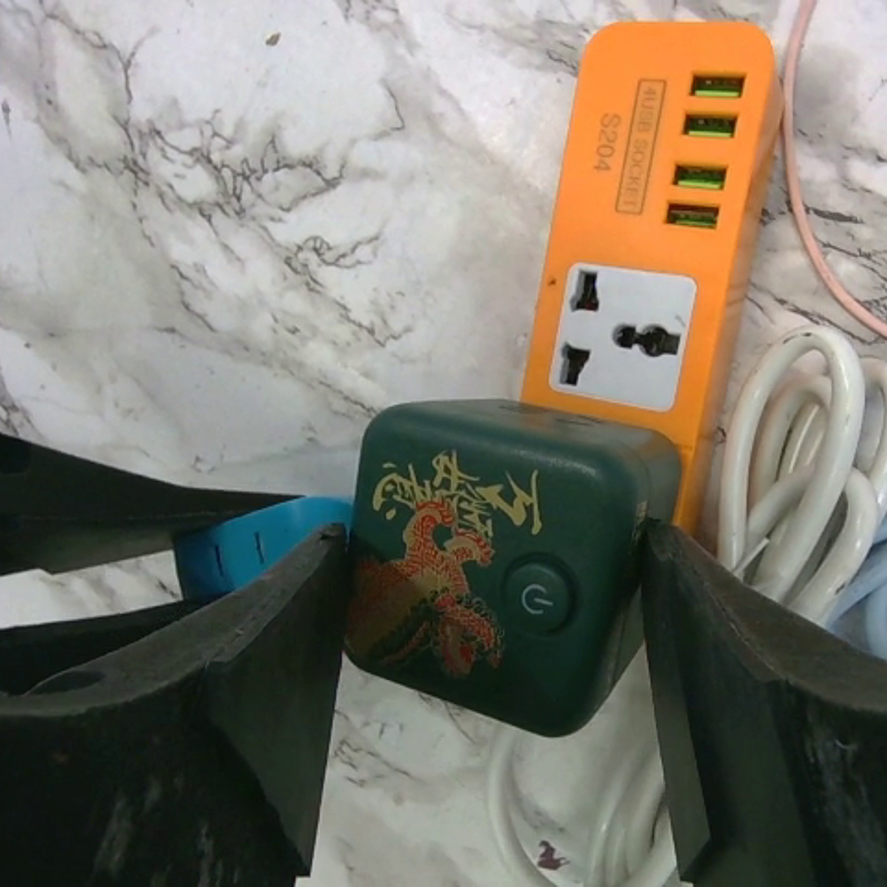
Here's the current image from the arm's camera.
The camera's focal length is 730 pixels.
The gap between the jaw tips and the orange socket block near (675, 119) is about 0.110 m.
